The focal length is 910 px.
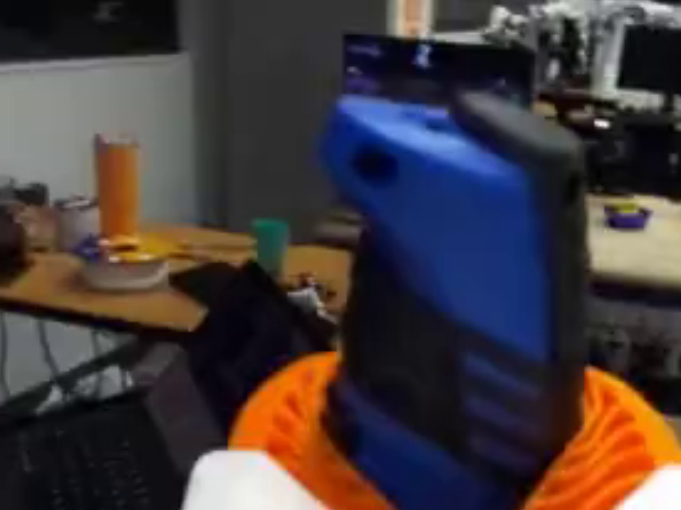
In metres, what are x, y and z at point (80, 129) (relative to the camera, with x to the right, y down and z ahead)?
(-0.862, -0.416, 3.184)

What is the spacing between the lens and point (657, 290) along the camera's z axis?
2.152m

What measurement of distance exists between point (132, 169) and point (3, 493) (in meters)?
1.313

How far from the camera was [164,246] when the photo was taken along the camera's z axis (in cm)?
214.1

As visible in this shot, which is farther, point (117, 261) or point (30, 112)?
point (30, 112)

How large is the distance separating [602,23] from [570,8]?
0.723 feet

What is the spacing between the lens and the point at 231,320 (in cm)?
103.7

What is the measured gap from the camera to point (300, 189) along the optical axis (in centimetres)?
359.2

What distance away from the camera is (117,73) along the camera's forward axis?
3335mm

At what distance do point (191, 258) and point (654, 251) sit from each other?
1.212 meters

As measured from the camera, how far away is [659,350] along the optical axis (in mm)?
3006

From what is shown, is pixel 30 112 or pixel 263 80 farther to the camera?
pixel 263 80

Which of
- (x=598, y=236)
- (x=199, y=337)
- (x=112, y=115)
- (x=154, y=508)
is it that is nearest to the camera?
(x=154, y=508)

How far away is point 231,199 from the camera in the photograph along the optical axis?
377.2cm

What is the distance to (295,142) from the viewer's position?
11.675 feet

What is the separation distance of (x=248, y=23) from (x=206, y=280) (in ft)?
6.149

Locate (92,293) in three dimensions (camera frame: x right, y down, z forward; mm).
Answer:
(-493, 80, 1884)
